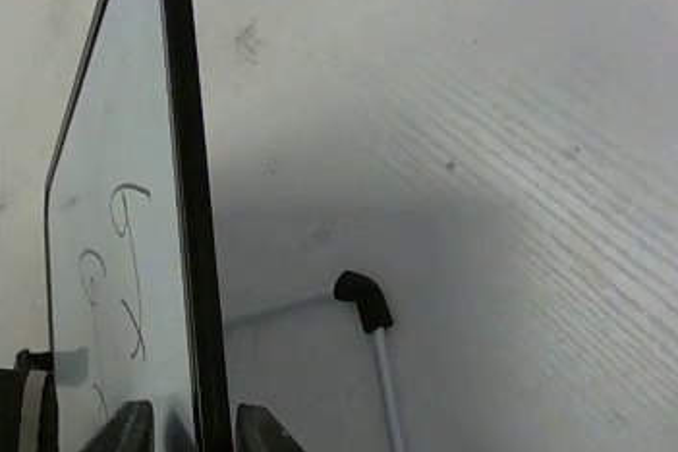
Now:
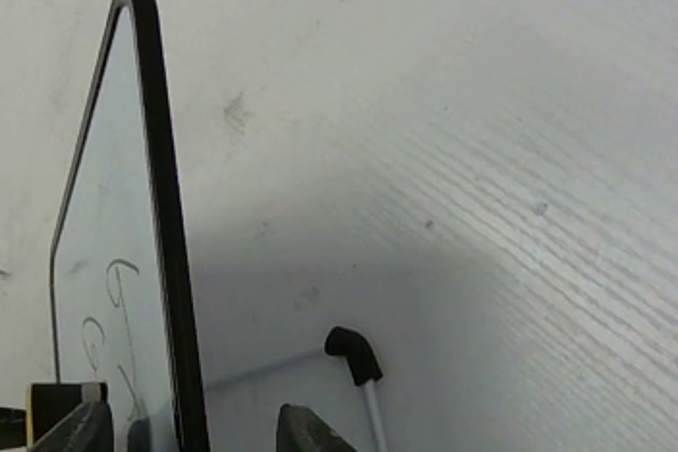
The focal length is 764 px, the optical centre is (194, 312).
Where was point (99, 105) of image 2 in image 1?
[109, 15]
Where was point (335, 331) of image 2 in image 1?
[345, 275]
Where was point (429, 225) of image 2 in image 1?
[451, 166]
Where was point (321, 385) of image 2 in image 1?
[328, 332]
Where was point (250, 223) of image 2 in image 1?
[258, 159]
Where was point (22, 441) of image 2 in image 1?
moved
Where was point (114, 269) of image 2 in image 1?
[121, 195]
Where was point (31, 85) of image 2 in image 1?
[29, 7]
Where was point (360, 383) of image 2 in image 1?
[369, 331]
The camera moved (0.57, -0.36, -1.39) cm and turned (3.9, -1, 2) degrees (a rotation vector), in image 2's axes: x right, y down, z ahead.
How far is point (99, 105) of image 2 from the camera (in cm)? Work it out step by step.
In image 1: (109, 15)
Lens distortion: small
Corrected for the turn = (109, 15) rotated by (-3.9, 1, -2) degrees = (115, 77)
Parallax in y = 77 - 105 = -28 px
Pixels from centre = 77 - 312 = -235 px
Depth = (focal length * move down - pixels from centre * move ahead) / parallax = (764 * (-0.36) - (-235) * (-1.39)) / (-28) = (-275.04 - 326.65) / (-28) = -601.69 / (-28) = 21.5 cm
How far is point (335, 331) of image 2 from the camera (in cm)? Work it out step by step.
In image 1: (345, 275)
Lens distortion: small
Corrected for the turn = (345, 275) rotated by (-3.9, 1, -2) degrees = (358, 321)
Parallax in x = 358 - 335 = 23 px
Pixels from centre = 358 - 194 = 164 px
Depth = (focal length * move right - pixels from centre * move ahead) / parallax = (764 * 0.57 - 164 * (-1.39)) / 23 = (435.48 - (-227.96)) / 23 = 663.44 / 23 = 28.8 cm
